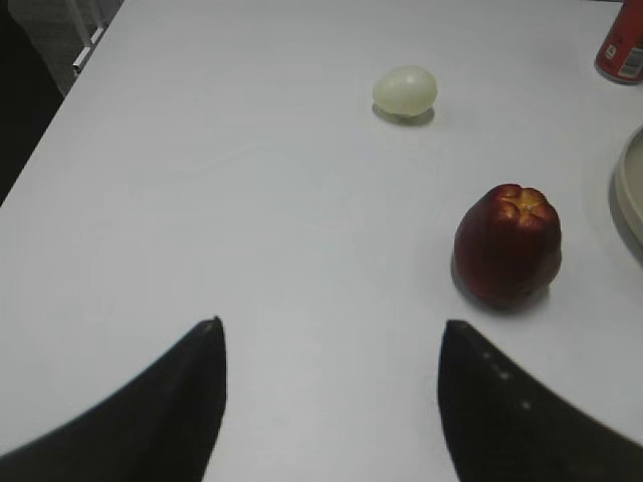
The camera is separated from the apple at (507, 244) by 32.2cm.
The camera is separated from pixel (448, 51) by 56.1cm.
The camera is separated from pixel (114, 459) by 6.5cm.
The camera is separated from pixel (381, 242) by 39.9cm.
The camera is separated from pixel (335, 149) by 46.3cm.
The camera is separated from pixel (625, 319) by 36.2cm.
